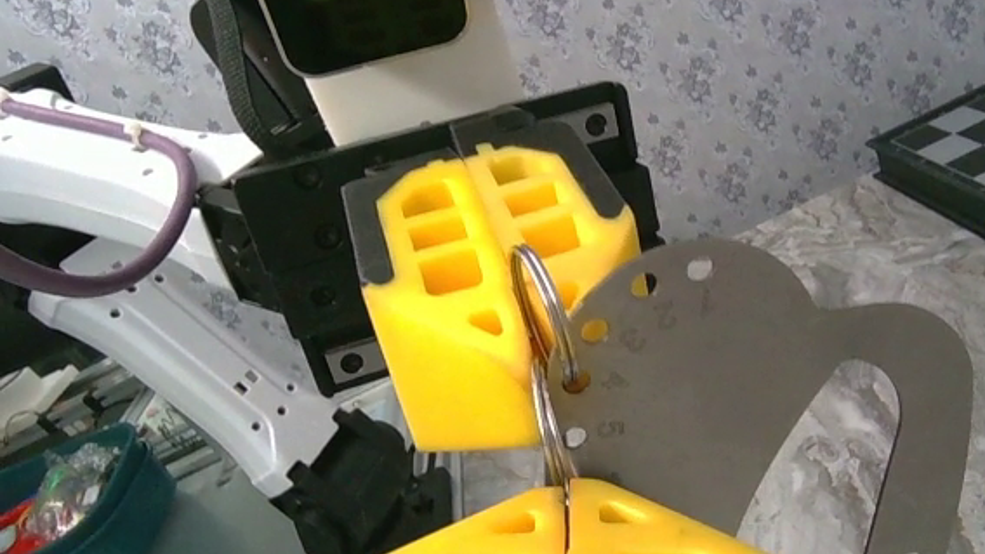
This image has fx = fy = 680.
Query: I need to line up with the flat grey holed plate at (784, 367). How far sideways, in centimeters?
Result: right: 3.4
Query: In the wrist cam view, is the flat grey holed plate at (784, 367) up or down from where the gripper points, and by how much, in centimeters?
Result: up: 1.3
Query: How far ahead of the fingertips, along the approach axis, is the flat grey holed plate at (784, 367), in centimeters?
Result: 1.8
